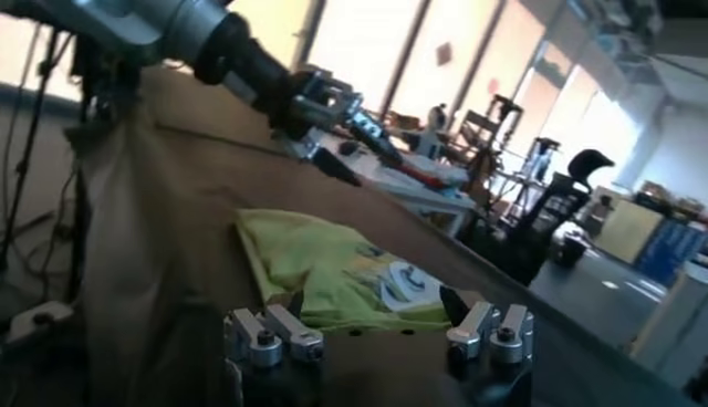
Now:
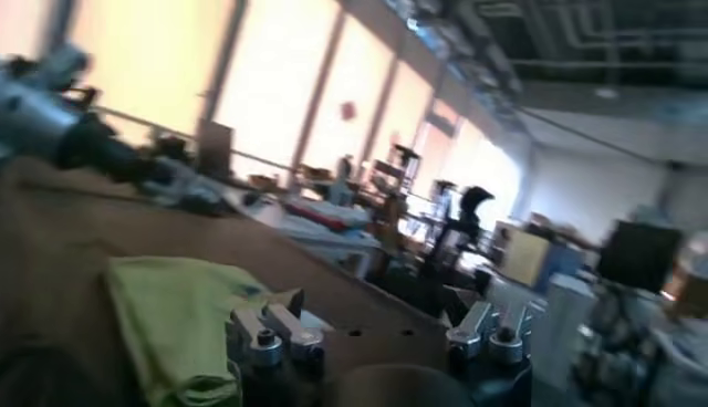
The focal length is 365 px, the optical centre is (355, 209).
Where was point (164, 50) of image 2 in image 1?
out of view
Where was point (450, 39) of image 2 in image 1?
out of view
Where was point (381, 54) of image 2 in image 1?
out of view
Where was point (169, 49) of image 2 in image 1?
out of view
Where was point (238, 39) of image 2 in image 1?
out of view
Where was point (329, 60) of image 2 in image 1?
out of view
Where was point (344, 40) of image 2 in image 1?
out of view
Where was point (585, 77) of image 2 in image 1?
out of view
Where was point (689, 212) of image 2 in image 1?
out of view
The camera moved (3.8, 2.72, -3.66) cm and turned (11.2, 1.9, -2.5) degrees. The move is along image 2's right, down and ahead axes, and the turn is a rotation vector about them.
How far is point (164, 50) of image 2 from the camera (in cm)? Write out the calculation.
In image 1: out of view, so can't triangulate
Depth by eye ~ 273.1 cm
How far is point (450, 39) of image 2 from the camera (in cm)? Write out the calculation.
In image 1: out of view, so can't triangulate
Depth by eye ~ 472.6 cm
